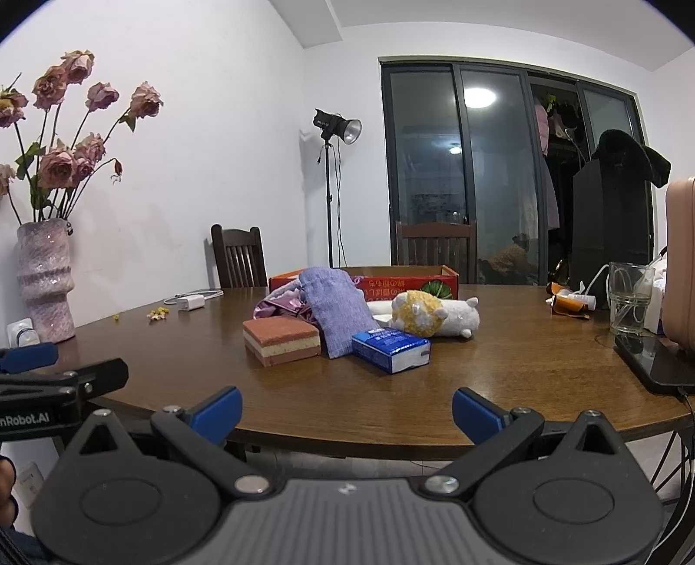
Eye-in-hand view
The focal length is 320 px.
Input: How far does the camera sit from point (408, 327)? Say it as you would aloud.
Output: three hundred fifty-eight millimetres
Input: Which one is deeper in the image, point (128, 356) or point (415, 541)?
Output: point (128, 356)
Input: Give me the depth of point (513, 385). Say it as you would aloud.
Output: two hundred sixty-five millimetres
